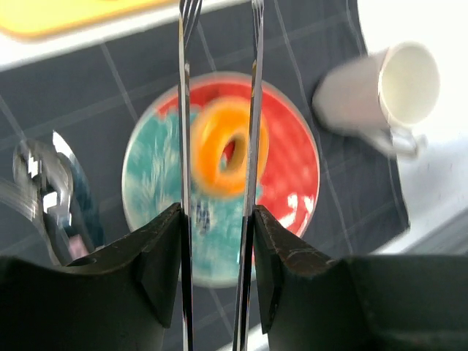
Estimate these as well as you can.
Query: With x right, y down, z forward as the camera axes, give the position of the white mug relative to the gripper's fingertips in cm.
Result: [13.5, -8.9, 10.3]
